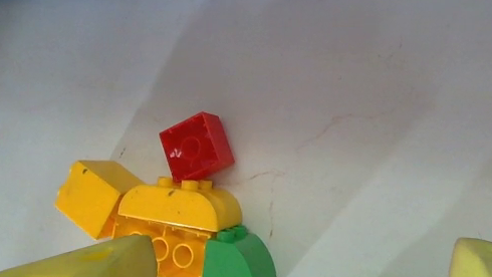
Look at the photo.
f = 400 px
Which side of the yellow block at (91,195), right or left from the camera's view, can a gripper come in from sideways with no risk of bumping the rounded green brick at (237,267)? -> Left
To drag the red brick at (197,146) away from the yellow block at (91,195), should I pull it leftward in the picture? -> No
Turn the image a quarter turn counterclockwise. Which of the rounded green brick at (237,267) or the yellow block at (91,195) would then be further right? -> The rounded green brick
